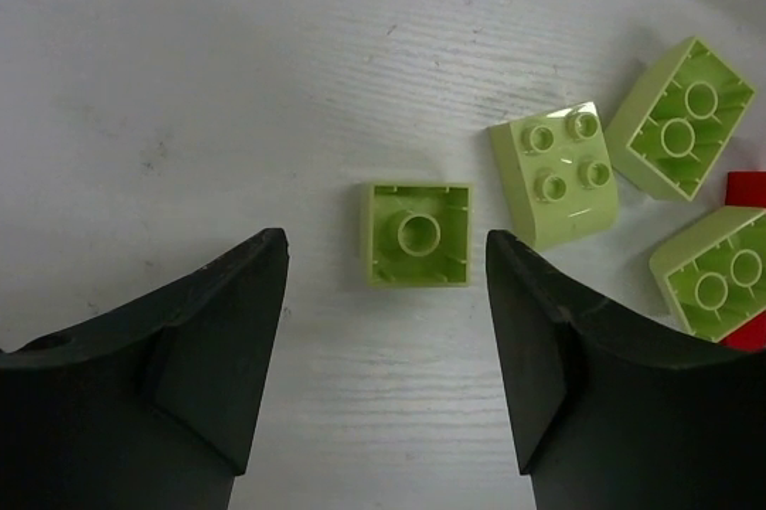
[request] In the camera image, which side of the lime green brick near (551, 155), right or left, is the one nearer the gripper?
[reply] left
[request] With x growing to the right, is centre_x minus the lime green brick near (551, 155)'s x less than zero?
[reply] yes
